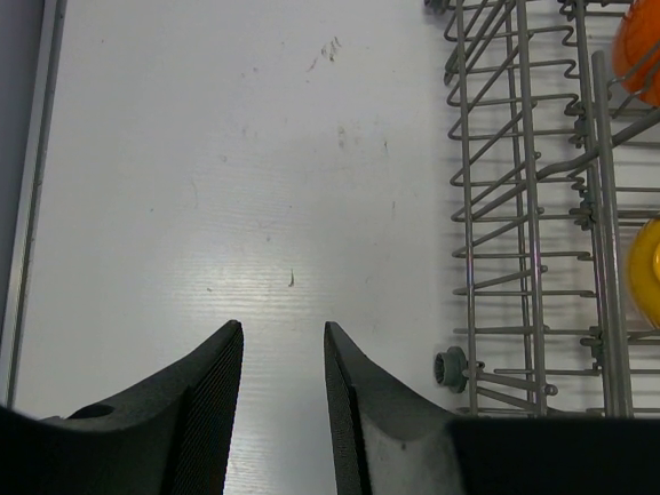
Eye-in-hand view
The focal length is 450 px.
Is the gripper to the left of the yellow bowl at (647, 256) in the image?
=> yes
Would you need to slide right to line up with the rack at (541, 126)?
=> yes
